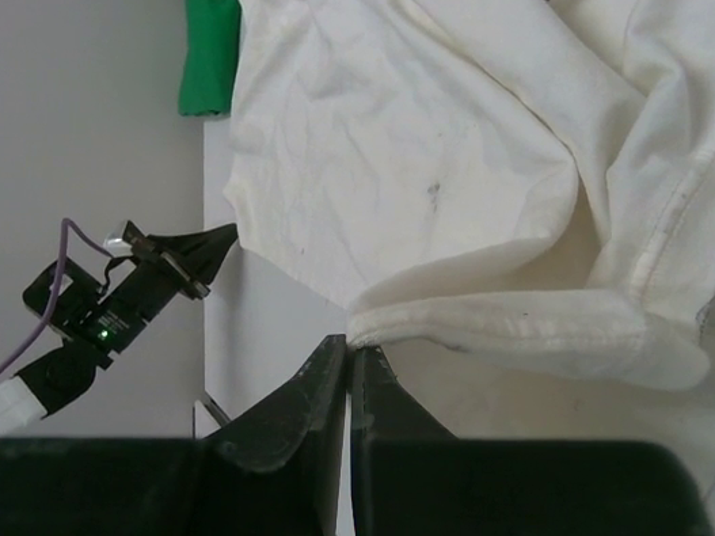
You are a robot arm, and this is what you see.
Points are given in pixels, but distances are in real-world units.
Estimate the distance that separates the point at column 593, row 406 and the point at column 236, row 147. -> 0.577 metres
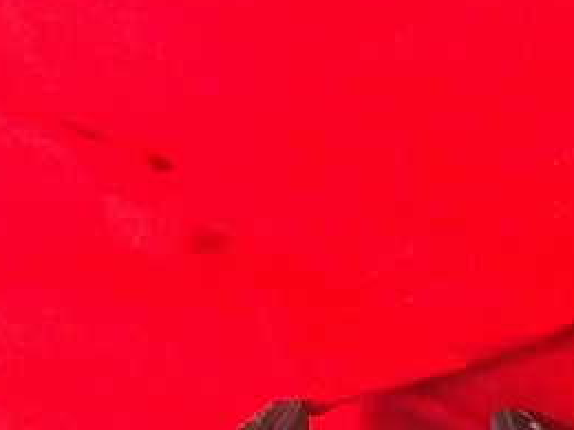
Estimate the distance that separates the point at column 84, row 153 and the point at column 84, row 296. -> 0.035 metres
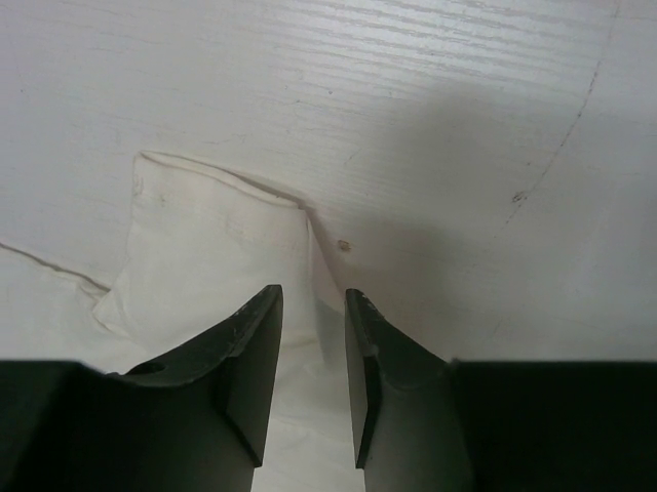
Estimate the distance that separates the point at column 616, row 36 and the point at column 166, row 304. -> 0.227 metres
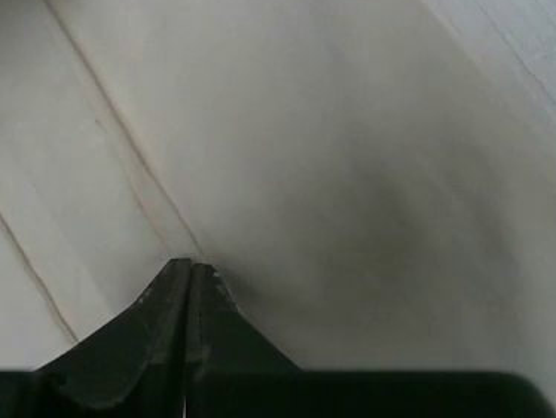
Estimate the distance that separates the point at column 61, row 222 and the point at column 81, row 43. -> 0.052 metres
